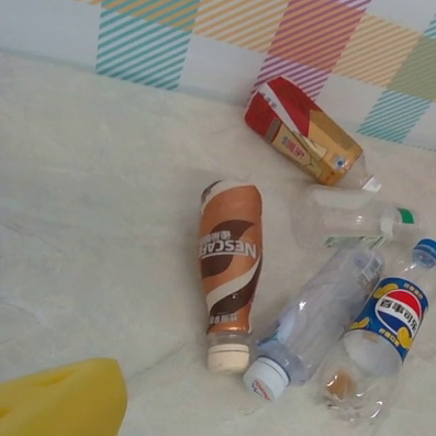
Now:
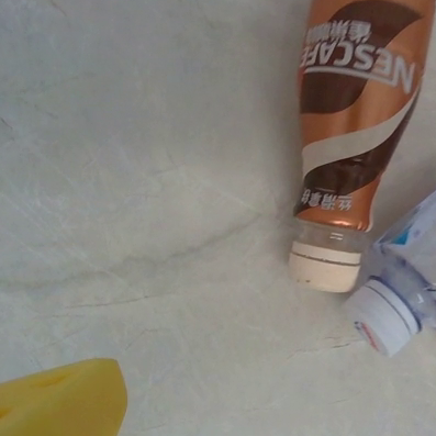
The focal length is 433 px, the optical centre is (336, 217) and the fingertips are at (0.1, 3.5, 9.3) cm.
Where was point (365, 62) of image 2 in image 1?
[230, 247]
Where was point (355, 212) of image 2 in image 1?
[240, 321]
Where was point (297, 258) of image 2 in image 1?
[212, 355]
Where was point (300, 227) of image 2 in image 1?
[211, 337]
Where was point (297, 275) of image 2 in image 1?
[213, 364]
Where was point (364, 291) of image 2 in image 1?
[254, 364]
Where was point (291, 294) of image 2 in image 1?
[212, 386]
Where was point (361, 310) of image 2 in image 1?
[254, 372]
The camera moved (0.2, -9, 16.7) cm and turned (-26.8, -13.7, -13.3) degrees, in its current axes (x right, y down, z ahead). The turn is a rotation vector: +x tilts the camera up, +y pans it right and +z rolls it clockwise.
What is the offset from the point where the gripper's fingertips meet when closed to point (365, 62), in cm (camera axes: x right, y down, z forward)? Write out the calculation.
Match in image 1: (230, 247)
Lens distortion: small
With the camera's turn undone = (230, 247) rotated by (26.8, 13.7, 13.3) degrees = (353, 23)
Disparity in y = 23 - 62 = -39 px
Pixels from centre = 23 - 217 = -194 px
Depth = (focal length × move down - pixels from centre × move ahead) / disparity = (433 × (-9) - (-194) × 16.7) / (-39) = (-3897 - (-3239.8)) / (-39) = -657.2 / (-39) = 16.9 cm
Right of the camera = (x - centre x) × depth / focal length = (365 - 336) × 16.9 / 433 = 1.1 cm
Down from the camera = (y - centre y) × depth / focal length = (62 - 217) × 16.9 / 433 = -6.0 cm
From the fingertips = (right, down, depth) - fingertips = (1.1, -6.0, 16.9) - (0.1, 3.5, 9.3) = (1.0, -9.5, 7.6) cm
Would the fingertips close on that exact spot? no
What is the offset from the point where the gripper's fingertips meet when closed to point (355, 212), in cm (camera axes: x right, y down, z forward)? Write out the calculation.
Match in image 1: (240, 321)
Lens distortion: small
With the camera's turn undone = (240, 321) rotated by (26.8, 13.7, 13.3) degrees = (349, 103)
Disparity in y = 103 - 212 = -109 px
Pixels from centre = 103 - 217 = -114 px
Depth = (focal length × move down - pixels from centre × move ahead) / disparity = (433 × (-9) - (-114) × 16.7) / (-109) = (-3897 - (-1903.8)) / (-109) = -1993.2 / (-109) = 18.3 cm
Right of the camera = (x - centre x) × depth / focal length = (355 - 336) × 18.3 / 433 = 0.8 cm
Down from the camera = (y - centre y) × depth / focal length = (212 - 217) × 18.3 / 433 = -0.2 cm
From the fingertips = (right, down, depth) - fingertips = (0.8, -0.2, 18.3) - (0.1, 3.5, 9.3) = (0.7, -3.7, 9.0) cm
Would the fingertips close on that exact spot? no
